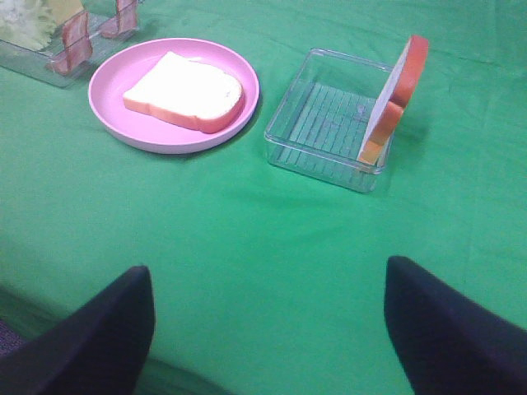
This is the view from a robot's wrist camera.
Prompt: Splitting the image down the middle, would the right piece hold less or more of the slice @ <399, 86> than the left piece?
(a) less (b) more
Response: b

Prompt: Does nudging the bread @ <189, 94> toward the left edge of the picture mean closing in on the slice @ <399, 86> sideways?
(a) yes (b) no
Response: b

